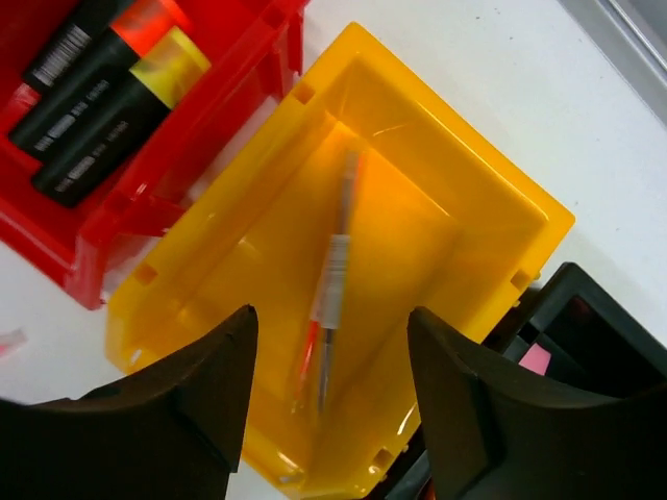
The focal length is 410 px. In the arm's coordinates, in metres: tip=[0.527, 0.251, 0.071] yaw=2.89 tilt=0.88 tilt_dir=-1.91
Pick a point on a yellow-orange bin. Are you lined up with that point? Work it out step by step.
Yellow-orange bin: pixel (490, 198)
Spot straight below the gripper: (321, 297)
Error right in the image ≈ 0.071 m
Error up in the image ≈ 0.046 m
Image right, in the arm's axes = (cos(yaw), sin(yaw)) = (cos(2.89), sin(2.89)) = (-0.969, 0.249)
Image up, in the arm's axes = (-sin(yaw), cos(yaw)) = (-0.249, -0.969)
Move = error right × image right + error up × image up = 0.071 × (-0.969, 0.249) + 0.046 × (-0.249, -0.969) = (-0.080, -0.027) m
New position = tip + move = (0.527, 0.251) + (-0.080, -0.027) = (0.447, 0.224) m
Distance to move = √((-0.080)² + (-0.027)²) = 0.084 m
Lined up (within 0.02 m)? 0.084 ≥ 0.02, so no
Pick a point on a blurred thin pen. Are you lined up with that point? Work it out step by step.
Blurred thin pen: pixel (334, 276)
Spot straight below the gripper: (321, 297)
Error right in the image ≈ 0.006 m
Error up in the image ≈ 0.012 m
Image right, in the arm's axes = (cos(yaw), sin(yaw)) = (cos(2.89), sin(2.89)) = (-0.969, 0.249)
Image up, in the arm's axes = (-sin(yaw), cos(yaw)) = (-0.249, -0.969)
Move = error right × image right + error up × image up = 0.006 × (-0.969, 0.249) + 0.012 × (-0.249, -0.969) = (-0.009, -0.010) m
New position = tip + move = (0.527, 0.251) + (-0.009, -0.010) = (0.518, 0.241) m
Distance to move = √((-0.009)² + (-0.010)²) = 0.013 m
Lined up (within 0.02 m)? 0.013 < 0.02, so yes
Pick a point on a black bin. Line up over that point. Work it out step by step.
Black bin: pixel (594, 323)
Spot straight below the gripper: (321, 297)
Error right in the image ≈ 0.114 m
Error up in the image ≈ -0.008 m
Image right, in the arm's axes = (cos(yaw), sin(yaw)) = (cos(2.89), sin(2.89)) = (-0.969, 0.249)
Image up, in the arm's axes = (-sin(yaw), cos(yaw)) = (-0.249, -0.969)
Move = error right × image right + error up × image up = 0.114 × (-0.969, 0.249) + (-0.008) × (-0.249, -0.969) = (-0.108, 0.036) m
New position = tip + move = (0.527, 0.251) + (-0.108, 0.036) = (0.419, 0.287) m
Distance to move = √((-0.108)² + 0.036²) = 0.114 m
Lined up to begin with (within 0.02 m)? 0.114 ≥ 0.02, so no
